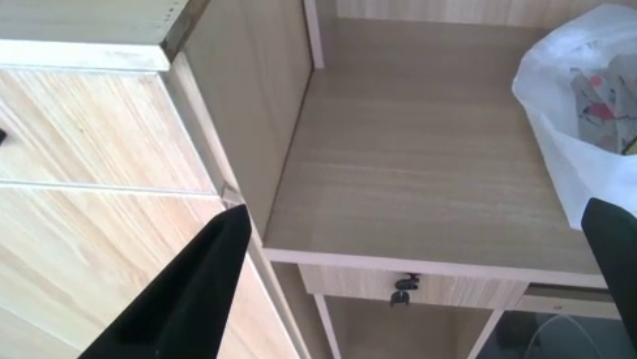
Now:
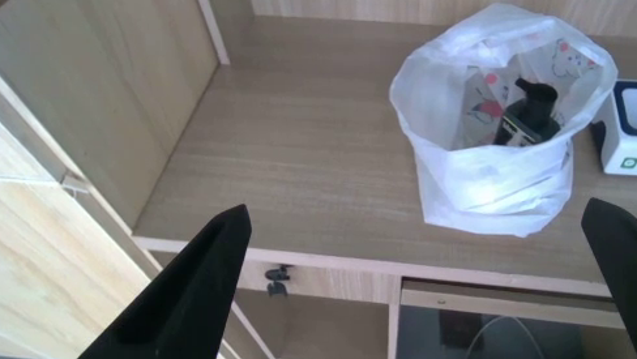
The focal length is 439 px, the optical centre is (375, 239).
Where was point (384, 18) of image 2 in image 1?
[471, 20]
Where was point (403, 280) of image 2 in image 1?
[531, 286]
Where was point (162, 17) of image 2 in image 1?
[284, 22]
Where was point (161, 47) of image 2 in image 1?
[282, 53]
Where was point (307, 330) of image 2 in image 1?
[370, 335]
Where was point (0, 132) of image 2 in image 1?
[184, 146]
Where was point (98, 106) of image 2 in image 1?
[248, 115]
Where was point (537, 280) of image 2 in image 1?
out of view
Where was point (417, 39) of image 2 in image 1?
[507, 41]
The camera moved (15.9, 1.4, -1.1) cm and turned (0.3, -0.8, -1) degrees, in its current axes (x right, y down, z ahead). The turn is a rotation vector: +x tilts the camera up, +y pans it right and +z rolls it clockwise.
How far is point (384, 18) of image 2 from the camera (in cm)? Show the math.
Same point in image 1: (471, 20)
Lens distortion: small
With the camera's turn undone = (471, 20) rotated by (-0.3, 0.8, 1) degrees = (481, 24)
Parallax in x = 481 - 384 = 97 px
Pixels from centre = 481 - 375 = 106 px
Depth = (focal length × move right - pixels from centre × move ahead) / parallax = (439 × 15.9 - 106 × (-1.1)) / 97 = (6980.1 - (-116.6)) / 97 = 7096.7 / 97 = 73.2 cm
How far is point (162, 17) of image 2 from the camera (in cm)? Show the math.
Same point in image 1: (284, 22)
Lens distortion: small
With the camera's turn undone = (284, 22) rotated by (-0.3, 0.8, 1) degrees = (294, 24)
Parallax in x = 294 - 162 = 132 px
Pixels from centre = 294 - 375 = -81 px
Depth = (focal length × move right - pixels from centre × move ahead) / parallax = (439 × 15.9 - (-81) × (-1.1)) / 132 = (6980.1 - 89.1) / 132 = 6891 / 132 = 52.2 cm
